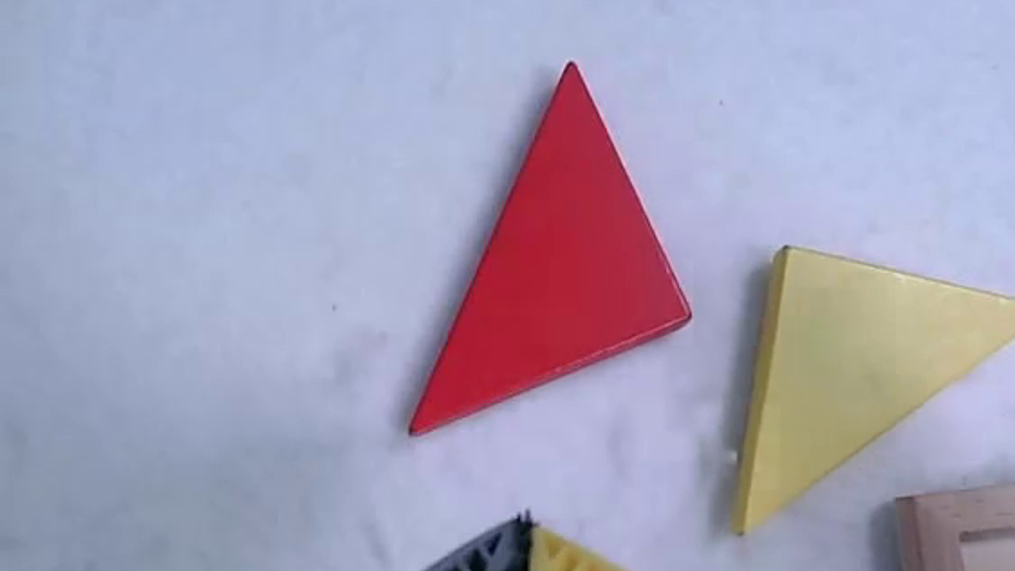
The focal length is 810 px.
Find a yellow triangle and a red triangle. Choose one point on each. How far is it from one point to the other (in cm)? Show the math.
Yellow triangle: pixel (840, 356), depth ≈ 18.2 cm
Red triangle: pixel (562, 261), depth ≈ 17.8 cm
Gap across the image ≈ 6.5 cm
Depth gap = 18.2 − 17.8 = 0.4 cm
Total distance = √(gap across the image² + depth gap²) = √(6.5² + 0.4²) = 6.5 cm
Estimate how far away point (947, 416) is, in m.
0.193
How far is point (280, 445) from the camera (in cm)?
17.1
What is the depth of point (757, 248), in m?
0.193
